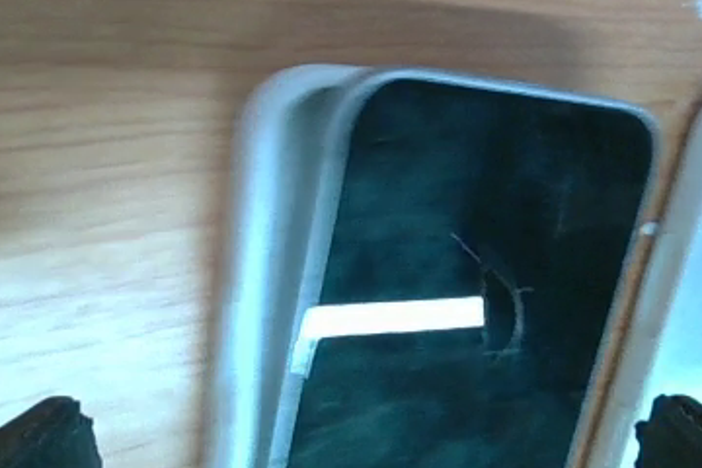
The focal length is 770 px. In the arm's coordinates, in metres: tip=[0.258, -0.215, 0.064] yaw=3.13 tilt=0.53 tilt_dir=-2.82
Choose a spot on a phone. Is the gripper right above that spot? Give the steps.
Phone: at (482, 201)
Going straight down, the gripper lands at: (223, 284)
Gap right in the image ≈ 0.045 m
Gap up in the image ≈ 0.015 m
Image right, in the arm's axes = (cos(yaw), sin(yaw)) = (cos(3.13), sin(3.13)) = (-1.000, 0.012)
Image up, in the arm's axes = (-sin(yaw), cos(yaw)) = (-0.012, -1.000)
Move = gap right × image right + gap up × image up = 0.045 × (-1.000, 0.012) + 0.015 × (-0.012, -1.000) = (-0.045, -0.014) m
Target = tip + move = (0.258, -0.215) + (-0.045, -0.014) = (0.213, -0.229) m
Length of the move = √((-0.045)² + (-0.014)²) = 0.047 m
Lined up (within 0.02 m)? 0.047 ≥ 0.02, so no
